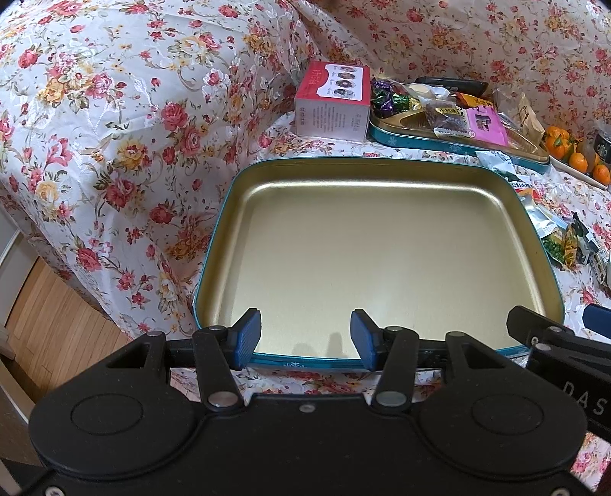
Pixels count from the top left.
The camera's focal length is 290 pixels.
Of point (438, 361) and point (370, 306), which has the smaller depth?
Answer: Point (438, 361), by the look of it.
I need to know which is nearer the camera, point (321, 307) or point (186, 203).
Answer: Point (321, 307) is closer to the camera.
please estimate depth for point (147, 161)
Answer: The camera is 7.7 inches from point (147, 161).
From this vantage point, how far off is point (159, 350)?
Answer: Roughly 3.1 inches from the viewpoint.
